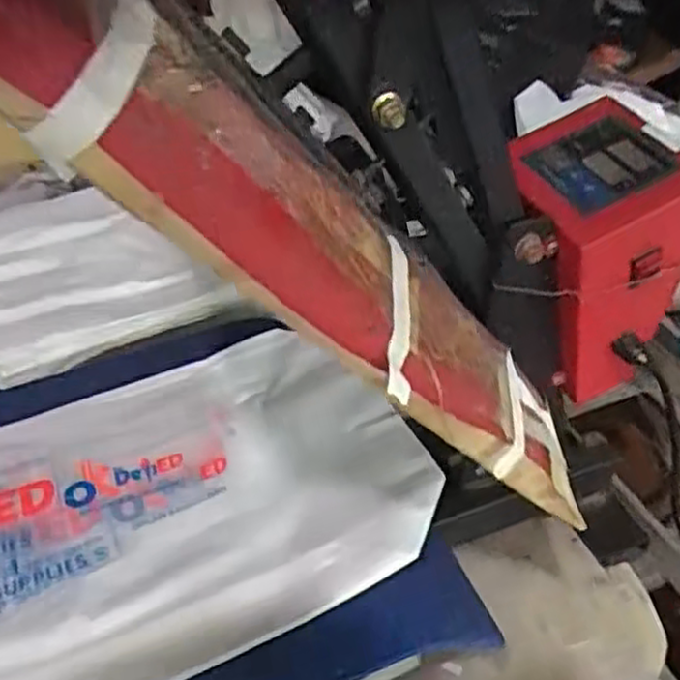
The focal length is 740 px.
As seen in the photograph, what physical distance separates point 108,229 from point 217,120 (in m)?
0.687

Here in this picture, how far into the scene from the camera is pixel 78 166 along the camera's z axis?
0.671 ft

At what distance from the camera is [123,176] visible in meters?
0.205

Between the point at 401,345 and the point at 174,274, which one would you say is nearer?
the point at 401,345

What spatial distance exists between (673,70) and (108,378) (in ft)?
6.927

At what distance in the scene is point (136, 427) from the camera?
63.5 cm

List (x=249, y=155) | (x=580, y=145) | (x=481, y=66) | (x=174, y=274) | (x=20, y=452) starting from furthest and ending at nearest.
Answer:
(x=481, y=66) > (x=174, y=274) > (x=20, y=452) > (x=580, y=145) > (x=249, y=155)

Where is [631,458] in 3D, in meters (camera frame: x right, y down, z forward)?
(0.428, 0.175, 1.058)

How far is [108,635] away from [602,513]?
1.504 feet

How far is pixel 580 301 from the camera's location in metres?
0.515

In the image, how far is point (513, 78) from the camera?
1221 millimetres

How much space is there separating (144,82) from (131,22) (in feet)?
0.052

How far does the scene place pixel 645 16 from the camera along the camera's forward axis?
2.262 metres

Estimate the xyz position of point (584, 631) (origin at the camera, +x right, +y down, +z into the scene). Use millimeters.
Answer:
(213, 253, 623)

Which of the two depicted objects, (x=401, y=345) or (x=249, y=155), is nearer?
(x=249, y=155)

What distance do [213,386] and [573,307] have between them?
32.2 centimetres

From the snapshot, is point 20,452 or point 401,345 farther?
point 20,452

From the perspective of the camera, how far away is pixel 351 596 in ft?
1.622

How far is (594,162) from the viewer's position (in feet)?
1.769

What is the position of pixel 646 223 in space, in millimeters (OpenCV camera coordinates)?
(205, -77, 488)

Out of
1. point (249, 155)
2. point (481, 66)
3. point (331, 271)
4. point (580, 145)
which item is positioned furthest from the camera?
point (481, 66)

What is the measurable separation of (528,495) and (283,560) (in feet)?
0.695

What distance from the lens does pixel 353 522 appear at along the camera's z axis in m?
0.537
